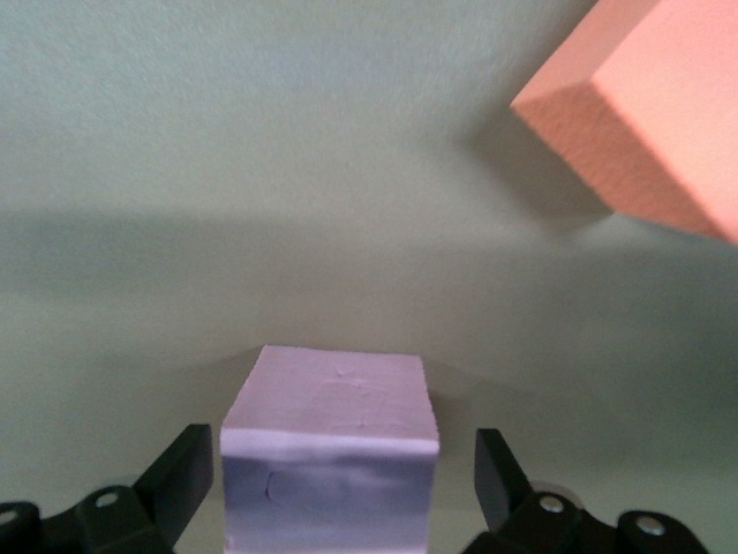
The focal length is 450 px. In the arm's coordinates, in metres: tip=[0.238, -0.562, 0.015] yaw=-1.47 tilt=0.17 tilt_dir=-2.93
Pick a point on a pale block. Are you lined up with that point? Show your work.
Pale block: pixel (331, 450)
Where the gripper would land: (344, 451)
Gap right in the image ≈ -0.002 m
Gap up in the image ≈ 0.023 m
Image right, in the arm's axes = (cos(yaw), sin(yaw)) = (cos(-1.47), sin(-1.47)) = (0.101, -0.995)
Image up, in the arm's axes = (-sin(yaw), cos(yaw)) = (0.995, 0.101)
Move = gap right × image right + gap up × image up = -0.002 × (0.101, -0.995) + 0.023 × (0.995, 0.101) = (0.023, 0.004) m
New position = tip + move = (0.238, -0.562) + (0.023, 0.004) = (0.261, -0.558) m
Distance to move = √(0.023² + 0.004²) = 0.023 m
Lined up (within 0.02 m)? 0.023 ≥ 0.02, so no
